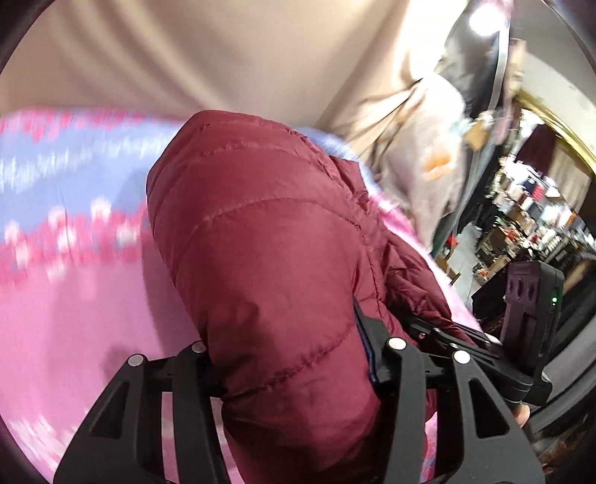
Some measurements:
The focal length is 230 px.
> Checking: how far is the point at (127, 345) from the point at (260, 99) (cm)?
58.0
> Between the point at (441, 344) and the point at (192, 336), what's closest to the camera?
point at (441, 344)
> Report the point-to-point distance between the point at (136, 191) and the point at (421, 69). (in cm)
91.4
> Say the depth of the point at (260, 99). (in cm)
49.3
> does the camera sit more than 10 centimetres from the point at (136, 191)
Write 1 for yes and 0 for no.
1
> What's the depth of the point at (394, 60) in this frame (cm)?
47.6
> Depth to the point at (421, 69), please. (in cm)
54.1
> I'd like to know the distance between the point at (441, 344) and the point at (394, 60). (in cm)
74.6
